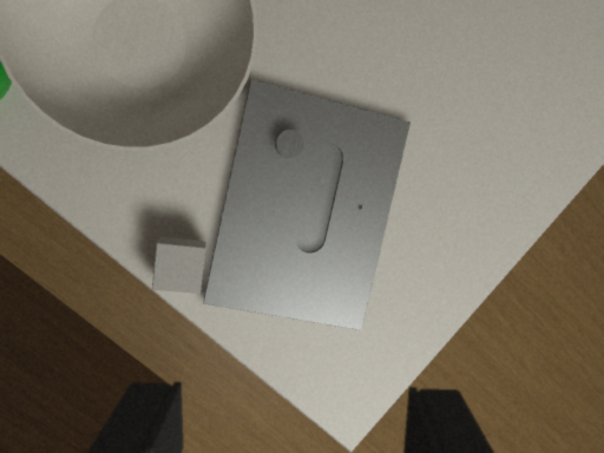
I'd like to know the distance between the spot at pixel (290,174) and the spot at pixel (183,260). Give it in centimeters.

13

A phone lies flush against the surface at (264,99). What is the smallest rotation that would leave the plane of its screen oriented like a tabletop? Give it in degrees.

0

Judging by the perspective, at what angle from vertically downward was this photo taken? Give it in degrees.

13

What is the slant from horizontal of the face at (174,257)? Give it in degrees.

0

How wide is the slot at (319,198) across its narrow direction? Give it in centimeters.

3

